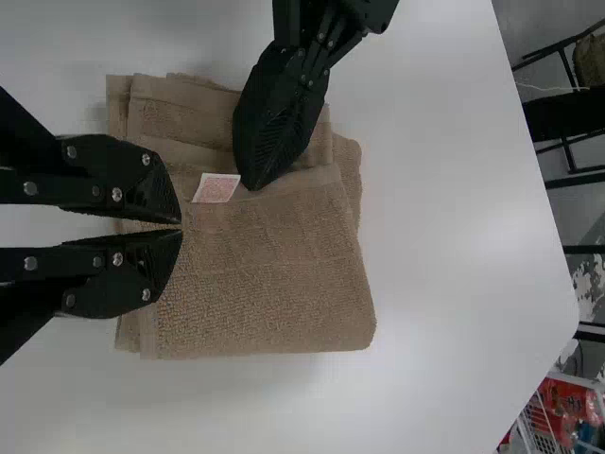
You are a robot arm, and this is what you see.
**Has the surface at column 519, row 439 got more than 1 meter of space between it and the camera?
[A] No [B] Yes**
B

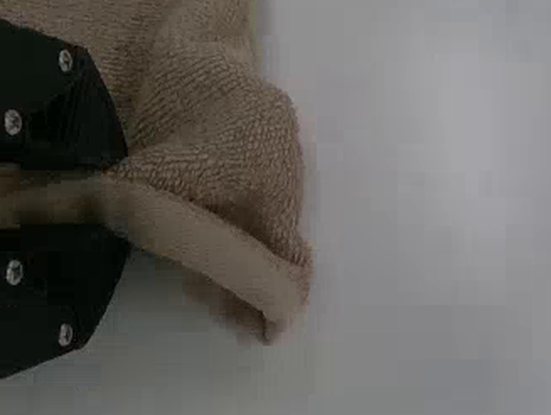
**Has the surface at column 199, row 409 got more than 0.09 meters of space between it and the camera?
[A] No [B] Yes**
B

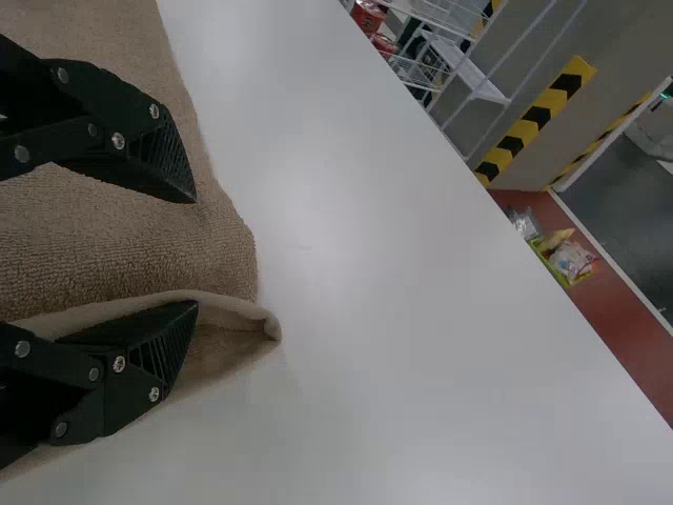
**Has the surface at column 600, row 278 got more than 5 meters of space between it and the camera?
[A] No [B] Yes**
A

